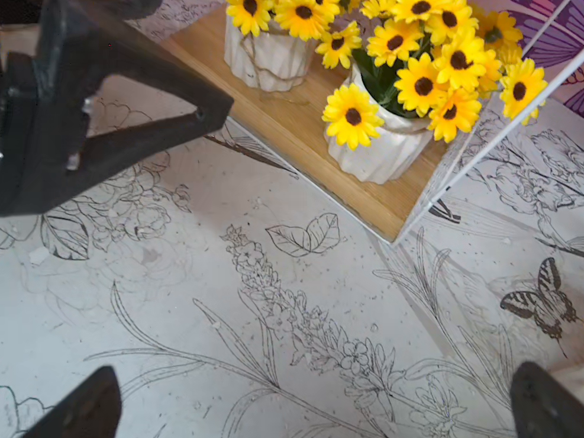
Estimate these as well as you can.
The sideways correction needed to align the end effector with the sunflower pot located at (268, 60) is 47 mm left.
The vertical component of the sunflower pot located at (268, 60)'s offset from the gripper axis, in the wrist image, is 2 mm up.
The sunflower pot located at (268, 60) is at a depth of 365 mm.
